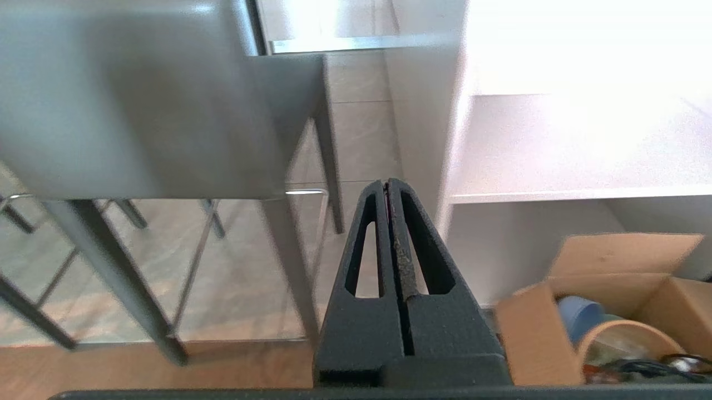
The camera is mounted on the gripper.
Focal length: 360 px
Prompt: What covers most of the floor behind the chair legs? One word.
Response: Tiles

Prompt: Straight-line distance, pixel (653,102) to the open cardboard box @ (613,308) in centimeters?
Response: 44.0 cm

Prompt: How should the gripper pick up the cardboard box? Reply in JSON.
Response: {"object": "cardboard box", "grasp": "pinch one side wall or flap", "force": "gentle", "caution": "keep it level so the contents don't spill"}

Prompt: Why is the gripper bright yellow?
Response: It isn't; it's black.

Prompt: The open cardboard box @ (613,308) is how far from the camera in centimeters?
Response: 77.1 cm

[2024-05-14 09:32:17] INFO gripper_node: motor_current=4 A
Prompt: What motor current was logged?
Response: The logged motor current was 4 A.

